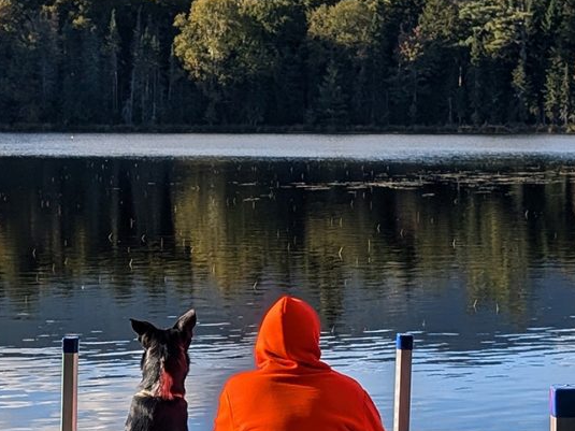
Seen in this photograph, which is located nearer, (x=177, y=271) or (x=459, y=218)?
(x=177, y=271)

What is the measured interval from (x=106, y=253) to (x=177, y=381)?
19987 millimetres

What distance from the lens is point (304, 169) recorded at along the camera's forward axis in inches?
2210

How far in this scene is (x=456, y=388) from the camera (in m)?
13.9

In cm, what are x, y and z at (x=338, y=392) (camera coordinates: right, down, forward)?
(24, 84, 657)

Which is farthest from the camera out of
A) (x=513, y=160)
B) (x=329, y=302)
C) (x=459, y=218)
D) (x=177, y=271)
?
(x=513, y=160)

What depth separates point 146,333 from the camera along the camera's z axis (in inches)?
265

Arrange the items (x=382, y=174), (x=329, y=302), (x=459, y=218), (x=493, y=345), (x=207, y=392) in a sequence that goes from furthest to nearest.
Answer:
(x=382, y=174) → (x=459, y=218) → (x=329, y=302) → (x=493, y=345) → (x=207, y=392)

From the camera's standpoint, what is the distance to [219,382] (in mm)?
14231

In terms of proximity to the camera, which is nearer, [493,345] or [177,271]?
[493,345]

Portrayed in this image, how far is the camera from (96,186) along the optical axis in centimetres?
4480

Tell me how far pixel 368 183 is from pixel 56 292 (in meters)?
26.8

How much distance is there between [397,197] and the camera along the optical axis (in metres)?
40.3

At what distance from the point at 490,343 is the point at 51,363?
5.26 m

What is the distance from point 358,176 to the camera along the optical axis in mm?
50989

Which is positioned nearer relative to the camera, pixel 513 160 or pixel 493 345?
pixel 493 345

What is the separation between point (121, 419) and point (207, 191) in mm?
30032

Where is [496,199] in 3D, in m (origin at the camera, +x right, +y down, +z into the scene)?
(5.94, -0.46, 39.79)

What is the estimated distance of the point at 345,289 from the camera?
21.5 metres

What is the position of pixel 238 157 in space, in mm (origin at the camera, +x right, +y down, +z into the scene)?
(-2405, -2821, 67802)

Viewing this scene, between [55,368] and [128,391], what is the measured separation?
5.56 ft

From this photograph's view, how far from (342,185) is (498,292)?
81.5 ft

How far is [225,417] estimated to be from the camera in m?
6.66
